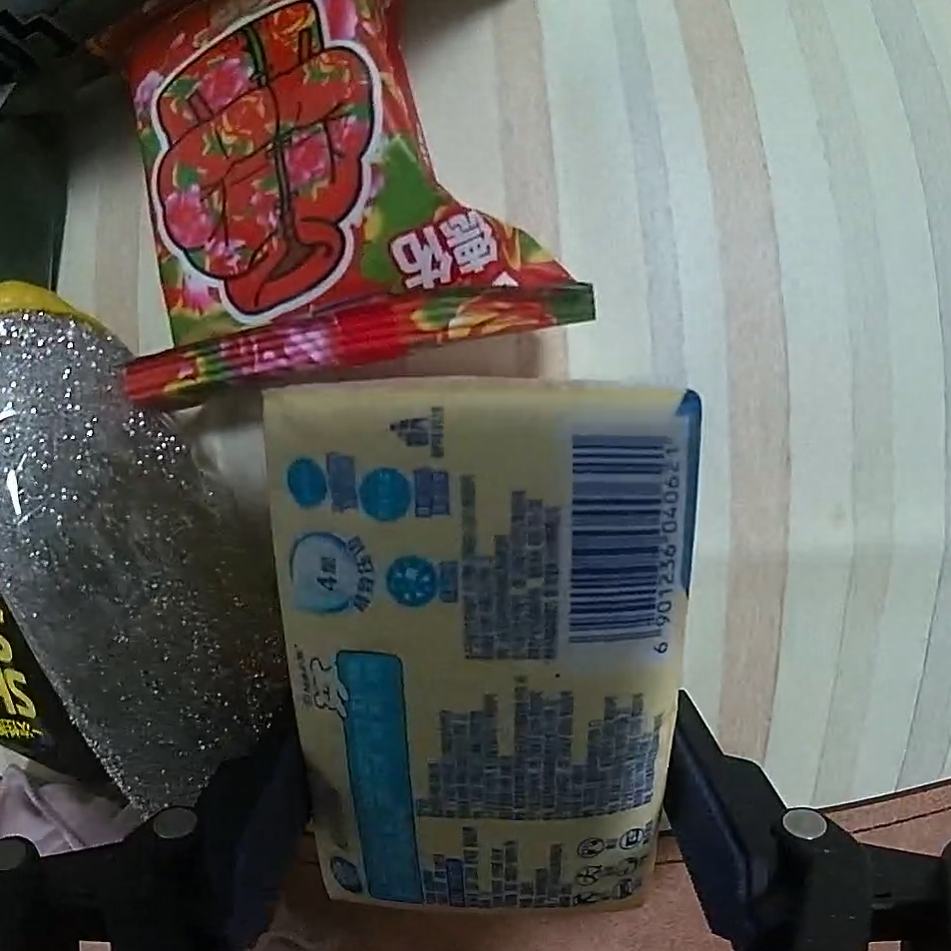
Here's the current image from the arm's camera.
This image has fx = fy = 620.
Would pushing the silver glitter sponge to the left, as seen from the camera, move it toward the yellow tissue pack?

No.

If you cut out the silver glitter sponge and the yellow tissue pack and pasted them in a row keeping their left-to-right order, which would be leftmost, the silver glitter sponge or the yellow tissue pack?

The silver glitter sponge.

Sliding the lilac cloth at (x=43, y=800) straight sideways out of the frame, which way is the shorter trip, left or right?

Left.

